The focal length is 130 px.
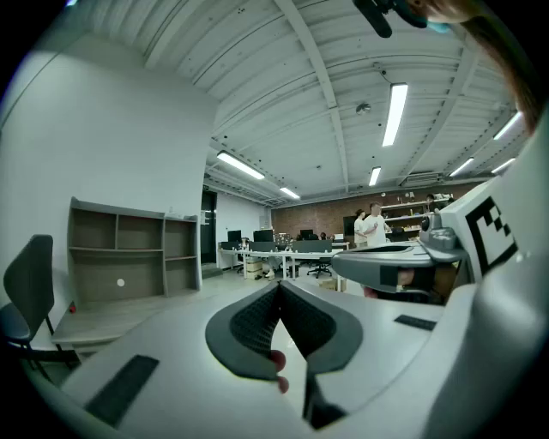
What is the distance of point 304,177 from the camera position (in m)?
3.92

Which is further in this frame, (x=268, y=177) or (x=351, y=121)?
(x=268, y=177)

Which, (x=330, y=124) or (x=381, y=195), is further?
(x=381, y=195)

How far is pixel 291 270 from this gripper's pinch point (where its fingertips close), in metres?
3.60

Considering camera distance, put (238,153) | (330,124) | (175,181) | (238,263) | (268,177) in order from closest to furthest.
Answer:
1. (175,181)
2. (330,124)
3. (238,153)
4. (268,177)
5. (238,263)

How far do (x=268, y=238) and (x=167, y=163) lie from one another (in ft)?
8.39

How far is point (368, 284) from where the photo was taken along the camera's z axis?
0.317ft

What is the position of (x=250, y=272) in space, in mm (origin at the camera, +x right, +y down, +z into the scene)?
(-699, 1438, 3301)

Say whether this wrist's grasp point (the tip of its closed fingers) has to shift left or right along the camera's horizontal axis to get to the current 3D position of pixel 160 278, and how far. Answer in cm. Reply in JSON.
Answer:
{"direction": "left", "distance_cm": 86.4}

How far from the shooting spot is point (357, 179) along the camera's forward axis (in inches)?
159.13

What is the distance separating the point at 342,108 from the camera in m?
1.29

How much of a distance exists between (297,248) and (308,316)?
2.66 m

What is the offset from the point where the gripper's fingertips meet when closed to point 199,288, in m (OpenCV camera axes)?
(-0.619, 0.503, 0.763)

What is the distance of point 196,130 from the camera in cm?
105.4

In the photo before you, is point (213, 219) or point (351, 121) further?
point (213, 219)

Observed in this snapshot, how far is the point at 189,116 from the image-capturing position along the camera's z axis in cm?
96.9

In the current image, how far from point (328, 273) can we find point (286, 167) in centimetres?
312.4

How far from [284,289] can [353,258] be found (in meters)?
0.08

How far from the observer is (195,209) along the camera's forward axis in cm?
105.2

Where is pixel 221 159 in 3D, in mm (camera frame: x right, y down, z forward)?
(-919, -1015, 1986)

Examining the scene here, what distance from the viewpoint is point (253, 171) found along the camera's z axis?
254.2 centimetres

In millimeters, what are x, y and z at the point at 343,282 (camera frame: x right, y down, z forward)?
(1285, 1217, 2167)

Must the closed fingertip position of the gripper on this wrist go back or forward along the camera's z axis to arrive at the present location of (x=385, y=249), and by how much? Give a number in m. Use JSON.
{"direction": "forward", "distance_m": 0.027}

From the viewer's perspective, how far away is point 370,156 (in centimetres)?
261.3

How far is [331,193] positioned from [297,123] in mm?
3869

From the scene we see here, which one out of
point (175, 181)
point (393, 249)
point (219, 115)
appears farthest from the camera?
point (219, 115)

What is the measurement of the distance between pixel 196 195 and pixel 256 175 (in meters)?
1.80
